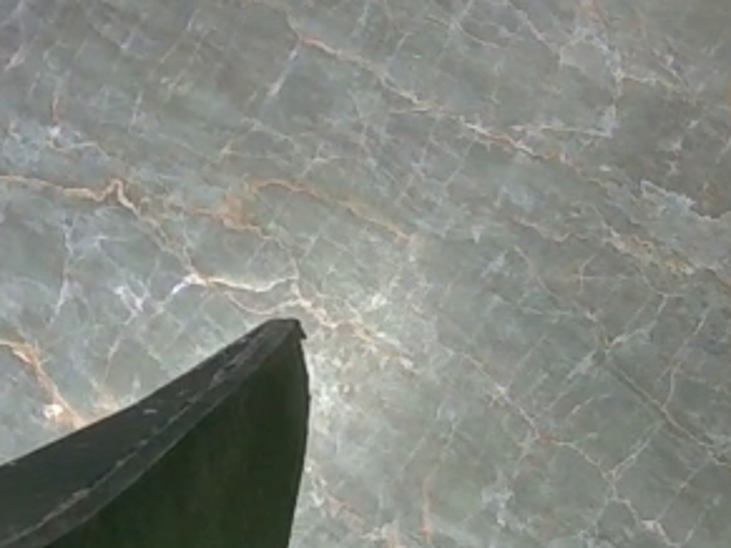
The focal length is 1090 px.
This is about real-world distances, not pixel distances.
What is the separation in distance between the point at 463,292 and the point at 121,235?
128mm

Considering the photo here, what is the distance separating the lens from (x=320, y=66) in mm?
418

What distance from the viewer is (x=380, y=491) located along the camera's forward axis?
0.378m

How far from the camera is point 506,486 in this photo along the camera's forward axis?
0.369 meters

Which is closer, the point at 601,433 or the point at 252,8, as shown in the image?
the point at 601,433

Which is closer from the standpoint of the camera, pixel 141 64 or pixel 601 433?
pixel 601 433

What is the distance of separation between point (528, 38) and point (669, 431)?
154 mm

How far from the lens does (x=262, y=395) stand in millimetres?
132

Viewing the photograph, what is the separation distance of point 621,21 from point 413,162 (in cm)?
9.4

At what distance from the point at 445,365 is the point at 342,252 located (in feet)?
0.184

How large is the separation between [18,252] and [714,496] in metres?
0.265

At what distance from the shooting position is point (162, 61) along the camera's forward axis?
433 millimetres

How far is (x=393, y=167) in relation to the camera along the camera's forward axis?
403 mm

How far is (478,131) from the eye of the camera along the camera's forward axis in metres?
0.398

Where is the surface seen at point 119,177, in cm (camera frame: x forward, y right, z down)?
(42.6, -8.8, -3.7)

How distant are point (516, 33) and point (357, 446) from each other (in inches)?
6.35

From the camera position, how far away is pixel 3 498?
0.094 metres

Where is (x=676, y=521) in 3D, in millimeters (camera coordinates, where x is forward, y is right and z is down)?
(353, 104, 83)

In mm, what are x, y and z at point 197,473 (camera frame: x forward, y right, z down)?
(111, -15, 19)

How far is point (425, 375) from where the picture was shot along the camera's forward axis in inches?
15.09
